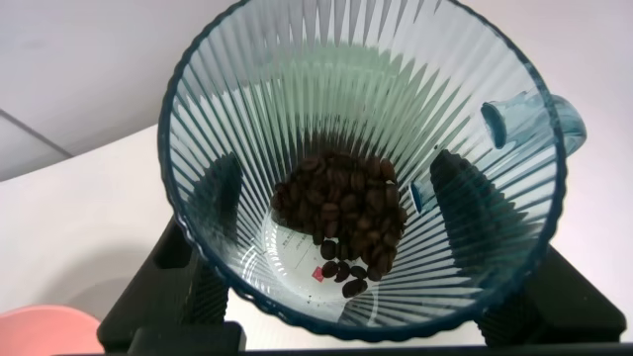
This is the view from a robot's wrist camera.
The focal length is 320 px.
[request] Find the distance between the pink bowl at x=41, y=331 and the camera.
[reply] The depth is 0.218 metres.
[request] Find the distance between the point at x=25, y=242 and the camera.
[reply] The depth is 0.298 metres.
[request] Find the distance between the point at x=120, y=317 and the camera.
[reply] The depth is 0.065 metres.
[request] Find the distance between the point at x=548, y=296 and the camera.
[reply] The depth is 0.069 metres.
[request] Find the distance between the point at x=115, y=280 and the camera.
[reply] The depth is 0.276 metres.
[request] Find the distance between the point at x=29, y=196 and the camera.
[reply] The depth is 0.319 metres.
